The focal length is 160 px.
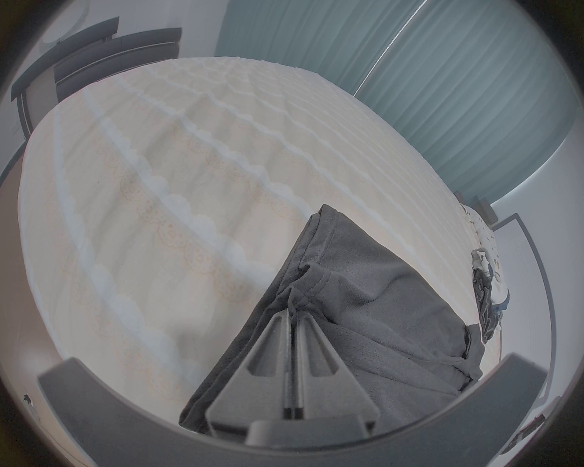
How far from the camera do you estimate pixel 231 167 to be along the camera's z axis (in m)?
0.141

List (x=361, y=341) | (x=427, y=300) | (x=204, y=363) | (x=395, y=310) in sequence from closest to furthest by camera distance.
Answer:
1. (x=204, y=363)
2. (x=361, y=341)
3. (x=395, y=310)
4. (x=427, y=300)

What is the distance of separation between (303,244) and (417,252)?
0.217 metres

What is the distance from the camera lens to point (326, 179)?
0.192 meters

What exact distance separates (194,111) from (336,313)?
28.1 centimetres

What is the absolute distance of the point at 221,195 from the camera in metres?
0.124

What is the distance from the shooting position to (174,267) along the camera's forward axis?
87mm

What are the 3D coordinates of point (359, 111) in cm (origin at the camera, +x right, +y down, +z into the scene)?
(28.9, -52.6, 54.3)

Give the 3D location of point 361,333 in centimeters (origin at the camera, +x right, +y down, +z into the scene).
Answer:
(5.5, 7.8, 10.5)

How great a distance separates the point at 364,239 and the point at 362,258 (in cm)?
1.8

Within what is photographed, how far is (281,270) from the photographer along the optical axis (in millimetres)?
114

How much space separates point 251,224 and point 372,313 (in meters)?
0.127

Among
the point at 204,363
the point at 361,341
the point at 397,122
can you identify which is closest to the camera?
the point at 204,363

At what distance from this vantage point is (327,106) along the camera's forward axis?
1.210 ft

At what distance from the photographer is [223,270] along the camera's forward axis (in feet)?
0.329

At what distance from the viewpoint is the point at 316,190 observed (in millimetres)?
173

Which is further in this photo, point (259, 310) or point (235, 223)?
point (235, 223)

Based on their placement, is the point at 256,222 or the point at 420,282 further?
the point at 420,282

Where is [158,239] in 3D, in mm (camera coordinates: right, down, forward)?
(-93, 4, 90)

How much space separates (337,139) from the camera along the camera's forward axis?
0.888 ft

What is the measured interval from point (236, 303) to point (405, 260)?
217mm

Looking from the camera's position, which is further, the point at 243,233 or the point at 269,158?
the point at 269,158

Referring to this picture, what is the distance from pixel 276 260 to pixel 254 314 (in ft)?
0.138
